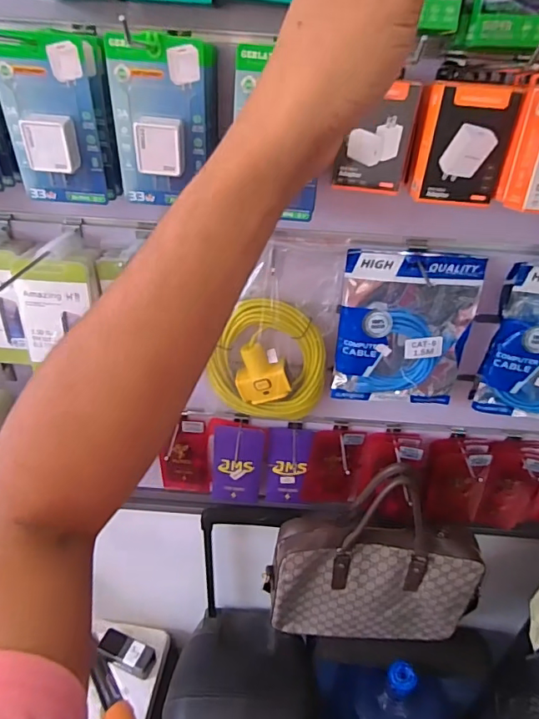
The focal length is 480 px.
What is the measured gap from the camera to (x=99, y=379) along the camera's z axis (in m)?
0.245

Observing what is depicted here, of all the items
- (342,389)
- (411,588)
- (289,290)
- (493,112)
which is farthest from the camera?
(411,588)

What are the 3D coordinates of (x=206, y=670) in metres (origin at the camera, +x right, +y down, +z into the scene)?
(-0.128, 0.632, 0.974)

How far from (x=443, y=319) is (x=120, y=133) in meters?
0.449

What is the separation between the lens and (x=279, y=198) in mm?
238

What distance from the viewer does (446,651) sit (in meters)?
1.076

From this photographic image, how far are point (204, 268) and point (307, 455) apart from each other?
0.604m

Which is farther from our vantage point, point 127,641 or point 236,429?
point 127,641

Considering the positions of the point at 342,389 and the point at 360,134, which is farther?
the point at 342,389

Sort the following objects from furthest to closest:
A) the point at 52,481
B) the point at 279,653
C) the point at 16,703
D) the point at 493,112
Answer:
the point at 279,653
the point at 493,112
the point at 52,481
the point at 16,703

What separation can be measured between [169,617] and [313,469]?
64.0cm

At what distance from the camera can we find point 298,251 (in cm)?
62.0

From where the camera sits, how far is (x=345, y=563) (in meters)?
0.786

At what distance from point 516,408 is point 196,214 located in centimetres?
61.3

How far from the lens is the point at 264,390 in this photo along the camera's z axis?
0.699 metres

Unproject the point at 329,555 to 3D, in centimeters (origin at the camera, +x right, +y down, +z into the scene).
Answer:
(9.9, 32.2, 78.7)

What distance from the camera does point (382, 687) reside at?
3.308 feet

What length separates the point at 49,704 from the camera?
20.7 cm

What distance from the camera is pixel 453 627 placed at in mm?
869

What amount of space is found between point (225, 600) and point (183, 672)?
0.165 meters

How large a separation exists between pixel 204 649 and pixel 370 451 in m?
0.589

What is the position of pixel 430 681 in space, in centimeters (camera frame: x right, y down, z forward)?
(35.5, 71.4, 106.0)

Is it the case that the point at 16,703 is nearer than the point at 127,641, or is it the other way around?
the point at 16,703
